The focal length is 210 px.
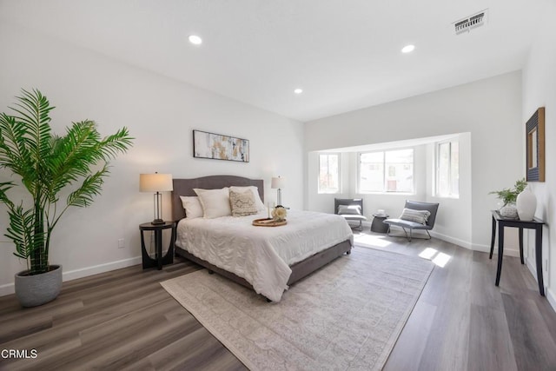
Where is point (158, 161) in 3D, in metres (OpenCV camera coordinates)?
(-1.84, -0.38, 3.30)

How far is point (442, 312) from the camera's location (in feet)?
6.41

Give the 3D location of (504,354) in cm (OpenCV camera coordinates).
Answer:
(155, 115, 146)

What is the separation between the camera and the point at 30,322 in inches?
72.6

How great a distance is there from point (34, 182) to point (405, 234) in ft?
19.1

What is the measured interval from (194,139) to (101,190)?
4.93ft

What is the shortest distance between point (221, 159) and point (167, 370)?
3.22m

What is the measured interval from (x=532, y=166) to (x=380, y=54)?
235 centimetres

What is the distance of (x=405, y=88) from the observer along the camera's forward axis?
380 centimetres

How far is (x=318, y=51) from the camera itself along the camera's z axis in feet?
8.93

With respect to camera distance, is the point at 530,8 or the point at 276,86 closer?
the point at 530,8

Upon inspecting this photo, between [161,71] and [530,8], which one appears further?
[161,71]

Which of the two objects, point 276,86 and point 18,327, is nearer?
point 18,327

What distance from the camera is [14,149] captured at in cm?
211

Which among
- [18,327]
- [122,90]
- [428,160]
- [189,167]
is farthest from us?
[428,160]

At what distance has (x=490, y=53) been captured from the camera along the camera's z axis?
2.78 m

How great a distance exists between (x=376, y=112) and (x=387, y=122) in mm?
341

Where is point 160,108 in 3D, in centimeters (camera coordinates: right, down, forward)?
(-182, -120, 331)

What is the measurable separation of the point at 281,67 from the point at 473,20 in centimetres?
216

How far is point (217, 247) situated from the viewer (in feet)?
8.49

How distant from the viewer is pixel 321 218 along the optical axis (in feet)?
10.3

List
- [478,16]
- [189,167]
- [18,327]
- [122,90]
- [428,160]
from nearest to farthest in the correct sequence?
[18,327] < [478,16] < [122,90] < [189,167] < [428,160]

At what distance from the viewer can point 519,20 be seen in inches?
87.0
